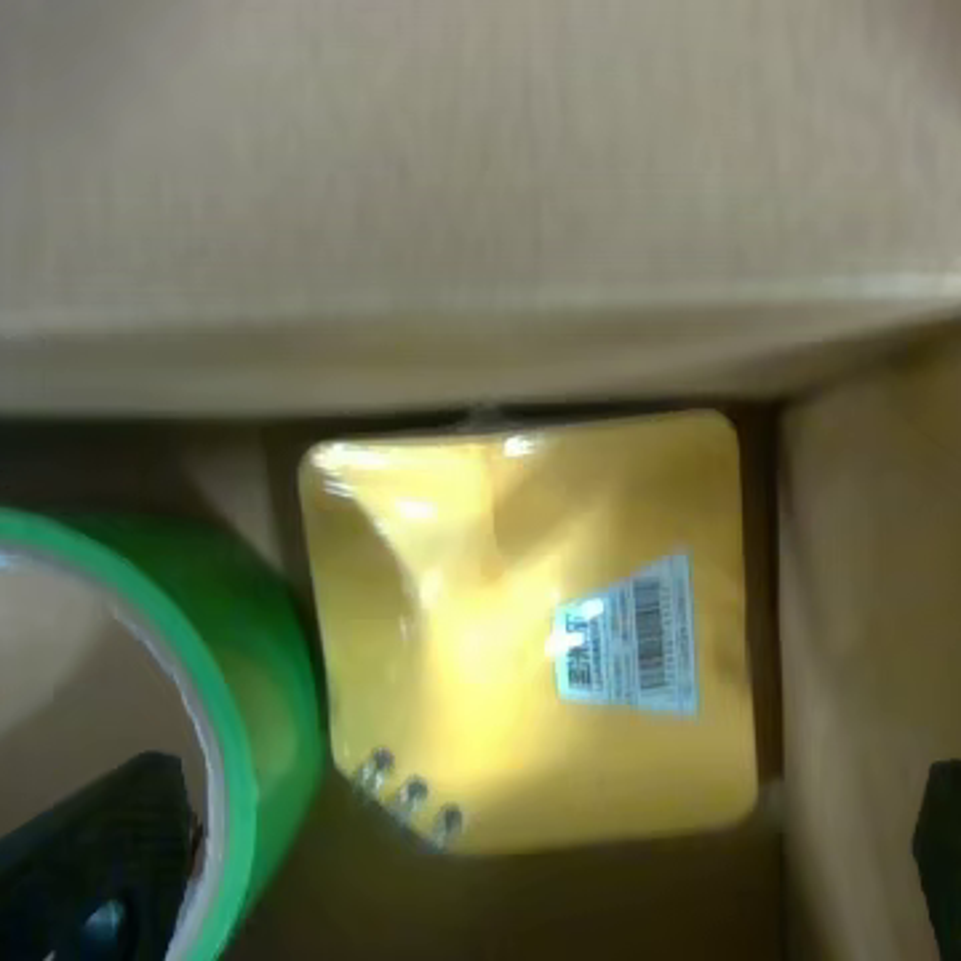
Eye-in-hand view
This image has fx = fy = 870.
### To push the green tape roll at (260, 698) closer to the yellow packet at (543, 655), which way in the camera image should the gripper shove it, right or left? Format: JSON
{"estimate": "right"}

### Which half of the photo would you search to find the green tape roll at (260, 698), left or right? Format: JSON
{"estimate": "left"}

